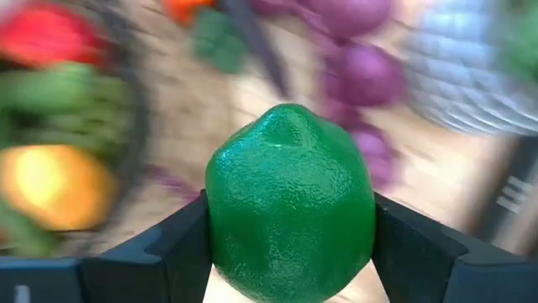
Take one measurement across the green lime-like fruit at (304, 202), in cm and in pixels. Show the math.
Actual size: about 5.3 cm
Edges: (209, 211), (373, 197)
Size in pixels = sqrt((373 - 209)^2 + (211 - 197)^2) = 165 px
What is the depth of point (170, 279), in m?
0.060
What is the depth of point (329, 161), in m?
0.082
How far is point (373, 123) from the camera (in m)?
0.270
